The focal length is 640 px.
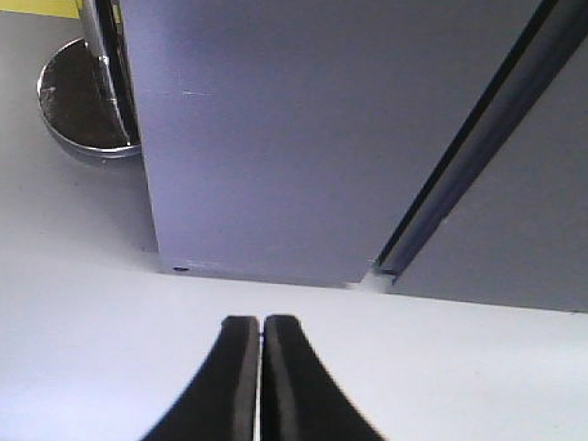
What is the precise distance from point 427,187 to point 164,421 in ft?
2.777

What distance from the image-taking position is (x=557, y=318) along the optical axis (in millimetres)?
1254

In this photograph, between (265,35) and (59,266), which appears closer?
(265,35)

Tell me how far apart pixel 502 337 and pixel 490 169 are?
0.540 meters

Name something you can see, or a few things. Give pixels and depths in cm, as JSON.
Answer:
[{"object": "door", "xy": [275, 81], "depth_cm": 66.2}]

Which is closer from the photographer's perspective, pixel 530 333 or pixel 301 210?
pixel 301 210

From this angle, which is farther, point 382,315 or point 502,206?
point 382,315

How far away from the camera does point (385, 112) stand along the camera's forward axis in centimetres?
71.4

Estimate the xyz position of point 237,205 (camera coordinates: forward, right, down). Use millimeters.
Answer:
(939, -82, -23)

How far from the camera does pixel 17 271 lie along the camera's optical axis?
109.0 centimetres

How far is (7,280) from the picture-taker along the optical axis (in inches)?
42.59

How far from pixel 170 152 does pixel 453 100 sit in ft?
1.209

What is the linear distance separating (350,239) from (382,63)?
404 millimetres

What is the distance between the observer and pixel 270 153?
31.54 inches

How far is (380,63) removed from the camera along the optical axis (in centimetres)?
63.6

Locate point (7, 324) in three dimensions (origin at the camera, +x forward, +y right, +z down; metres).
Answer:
(1.071, -0.483, 0.176)

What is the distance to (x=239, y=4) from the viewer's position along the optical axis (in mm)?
564

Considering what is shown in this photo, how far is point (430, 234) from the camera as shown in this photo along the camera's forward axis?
0.927 metres
